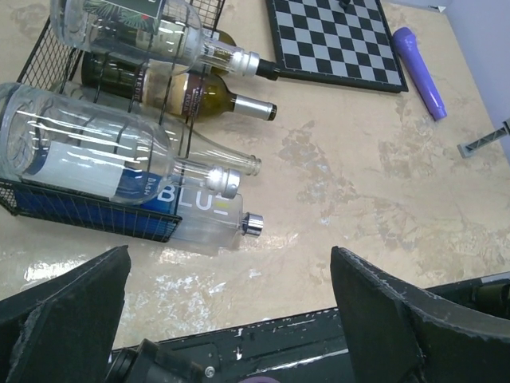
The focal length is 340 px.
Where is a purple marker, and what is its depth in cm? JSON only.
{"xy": [406, 48], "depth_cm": 78.8}
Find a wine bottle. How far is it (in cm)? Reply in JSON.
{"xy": [124, 80], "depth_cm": 48.1}
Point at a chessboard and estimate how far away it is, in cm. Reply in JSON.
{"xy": [333, 47], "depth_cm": 72.2}
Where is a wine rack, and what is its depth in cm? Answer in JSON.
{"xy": [65, 207], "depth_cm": 39.1}
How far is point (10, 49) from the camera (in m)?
0.511
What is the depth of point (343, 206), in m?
0.619
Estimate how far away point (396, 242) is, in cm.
63.1
